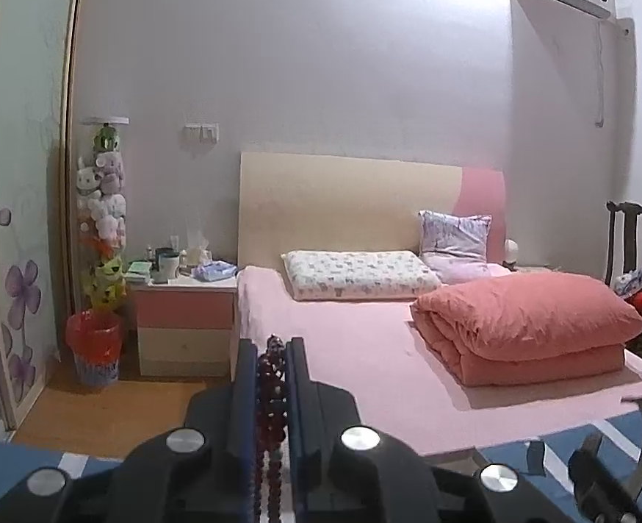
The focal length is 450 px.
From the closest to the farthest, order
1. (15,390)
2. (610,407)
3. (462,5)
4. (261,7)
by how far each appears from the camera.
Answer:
1. (610,407)
2. (15,390)
3. (261,7)
4. (462,5)

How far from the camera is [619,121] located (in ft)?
8.424

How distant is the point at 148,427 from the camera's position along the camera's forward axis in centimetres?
153.2

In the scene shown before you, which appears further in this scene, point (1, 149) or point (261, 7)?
point (261, 7)

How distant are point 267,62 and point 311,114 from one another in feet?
1.109

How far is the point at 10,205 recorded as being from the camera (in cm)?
136.0

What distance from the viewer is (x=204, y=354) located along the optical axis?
6.282 ft

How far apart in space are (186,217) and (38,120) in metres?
0.853

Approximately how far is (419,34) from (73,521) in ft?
8.210

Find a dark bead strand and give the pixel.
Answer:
[273, 468]

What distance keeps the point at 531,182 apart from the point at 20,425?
285.7 centimetres

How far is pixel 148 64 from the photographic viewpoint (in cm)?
191.0

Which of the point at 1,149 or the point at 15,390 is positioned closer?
the point at 1,149

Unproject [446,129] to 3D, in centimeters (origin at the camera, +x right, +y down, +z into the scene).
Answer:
(68.8, -69.4, 229.3)

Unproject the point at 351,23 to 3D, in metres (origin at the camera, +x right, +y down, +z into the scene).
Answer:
(0.180, -1.203, 2.072)

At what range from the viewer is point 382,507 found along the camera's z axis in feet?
0.213

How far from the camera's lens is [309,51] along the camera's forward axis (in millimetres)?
2061

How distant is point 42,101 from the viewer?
1.564 m
